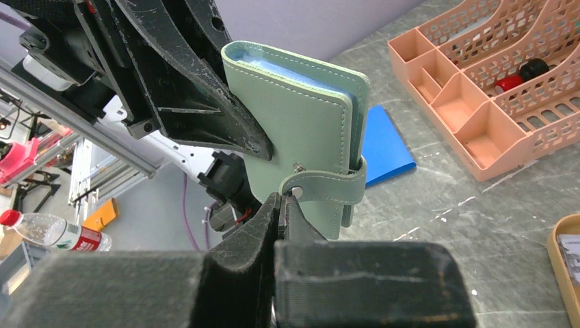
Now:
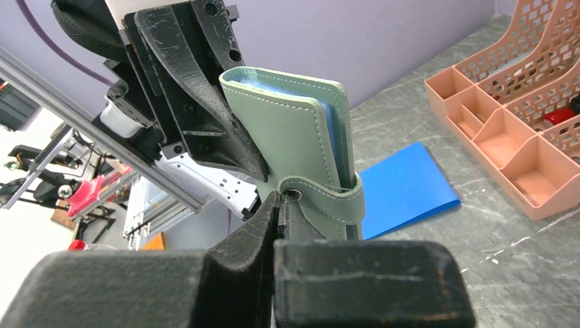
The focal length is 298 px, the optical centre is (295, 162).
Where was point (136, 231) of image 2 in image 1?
[83, 198]
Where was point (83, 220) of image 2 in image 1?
[21, 186]
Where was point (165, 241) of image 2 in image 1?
[117, 207]
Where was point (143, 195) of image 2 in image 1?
[88, 159]
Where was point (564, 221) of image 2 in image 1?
[505, 182]
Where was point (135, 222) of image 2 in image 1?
[81, 188]
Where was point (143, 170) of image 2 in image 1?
[86, 132]
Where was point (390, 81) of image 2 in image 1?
[354, 41]
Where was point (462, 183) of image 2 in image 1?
[418, 146]
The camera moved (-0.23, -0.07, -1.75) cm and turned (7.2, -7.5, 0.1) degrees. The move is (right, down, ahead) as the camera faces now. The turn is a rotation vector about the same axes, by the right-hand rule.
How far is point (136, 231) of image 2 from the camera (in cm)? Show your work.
In image 1: (83, 198)
Lens distortion: small
With the camera's turn undone = (83, 198) rotated by (-7.2, 7.5, -0.1) degrees = (133, 233)
Shift in x = 133 - 136 = -3 px, too small to triangulate
Estimated depth ~ 99.6 cm
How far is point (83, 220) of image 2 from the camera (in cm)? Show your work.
In image 1: (21, 186)
Lens distortion: small
With the camera's turn undone = (21, 186) rotated by (-7.2, 7.5, -0.1) degrees = (82, 220)
Shift in x = 82 - 83 = -1 px, too small to triangulate
Estimated depth ~ 293.5 cm
